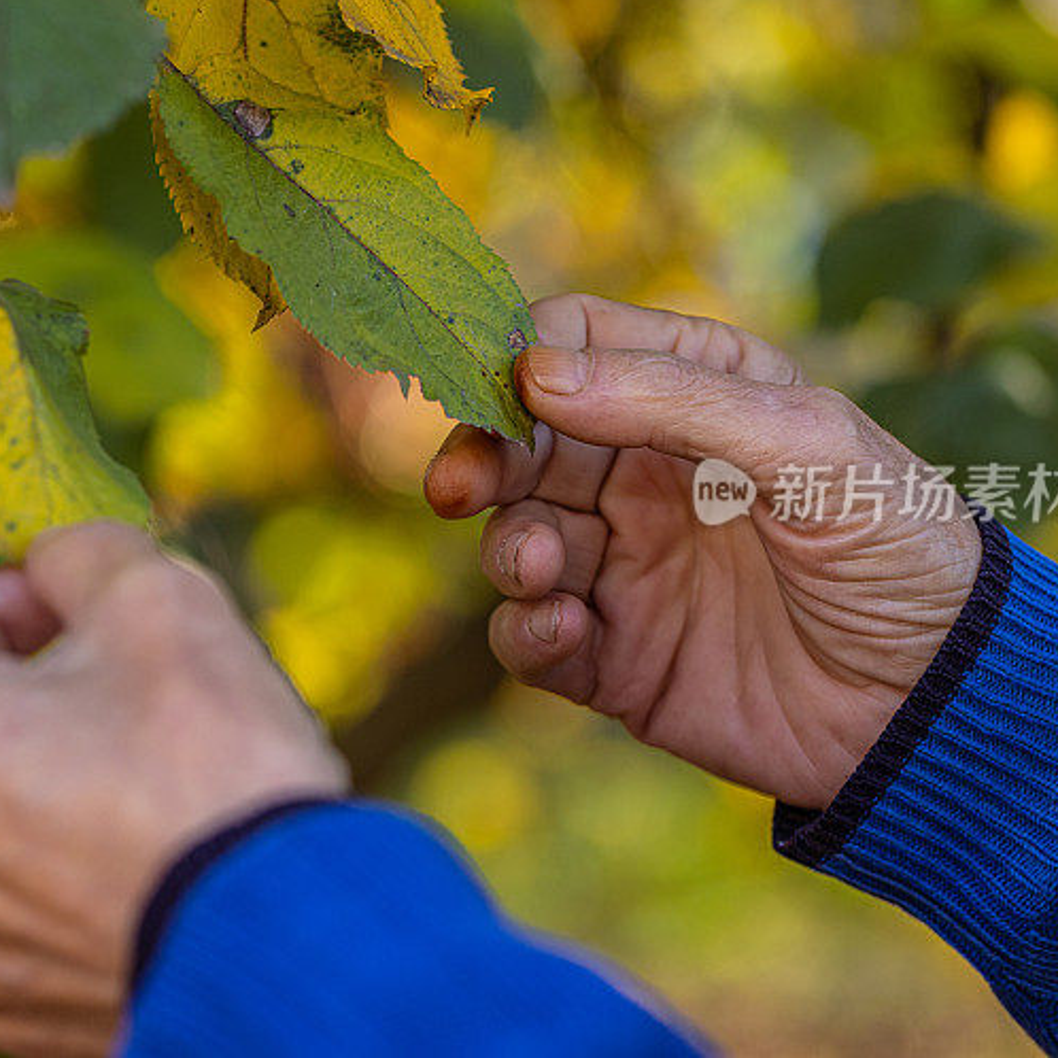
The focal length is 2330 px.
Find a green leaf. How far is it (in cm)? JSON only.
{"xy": [362, 245], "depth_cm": 46.3}
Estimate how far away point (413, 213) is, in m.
0.46
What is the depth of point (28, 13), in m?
0.41
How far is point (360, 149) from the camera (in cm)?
46.3
